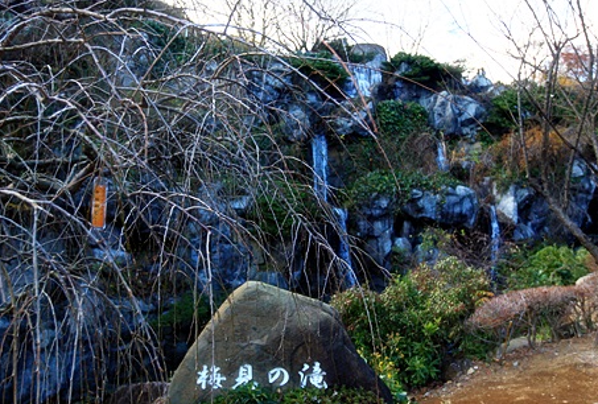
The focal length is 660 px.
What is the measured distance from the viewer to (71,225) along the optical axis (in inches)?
84.2

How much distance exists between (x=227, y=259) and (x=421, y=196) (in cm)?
428

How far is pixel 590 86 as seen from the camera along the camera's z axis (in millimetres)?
6862

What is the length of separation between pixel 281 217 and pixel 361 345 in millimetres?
1840

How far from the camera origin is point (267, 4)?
229 centimetres

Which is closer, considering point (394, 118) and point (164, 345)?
point (164, 345)

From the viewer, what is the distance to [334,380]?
4342mm

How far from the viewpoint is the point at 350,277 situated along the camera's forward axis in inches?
80.1

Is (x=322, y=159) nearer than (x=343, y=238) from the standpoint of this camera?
No

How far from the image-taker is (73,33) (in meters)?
2.86

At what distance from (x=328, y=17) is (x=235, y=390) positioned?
2.66m

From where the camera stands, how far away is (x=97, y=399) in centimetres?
173

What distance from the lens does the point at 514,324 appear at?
7.60 m

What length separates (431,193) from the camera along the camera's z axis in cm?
1176

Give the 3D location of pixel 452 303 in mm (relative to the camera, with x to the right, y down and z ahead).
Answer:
(1714, 1129, 7502)

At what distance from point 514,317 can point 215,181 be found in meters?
5.88

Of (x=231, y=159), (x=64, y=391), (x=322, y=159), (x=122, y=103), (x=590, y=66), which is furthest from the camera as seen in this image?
(x=322, y=159)

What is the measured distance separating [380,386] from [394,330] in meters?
2.61

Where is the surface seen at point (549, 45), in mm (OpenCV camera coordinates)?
(2507, -1568, 6640)

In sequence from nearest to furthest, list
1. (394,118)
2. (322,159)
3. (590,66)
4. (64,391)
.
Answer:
(590,66) → (64,391) → (322,159) → (394,118)

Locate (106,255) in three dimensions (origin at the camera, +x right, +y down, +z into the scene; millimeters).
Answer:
(-512, 142, 1737)

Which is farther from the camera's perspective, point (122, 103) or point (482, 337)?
point (482, 337)

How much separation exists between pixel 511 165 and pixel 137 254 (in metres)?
10.2
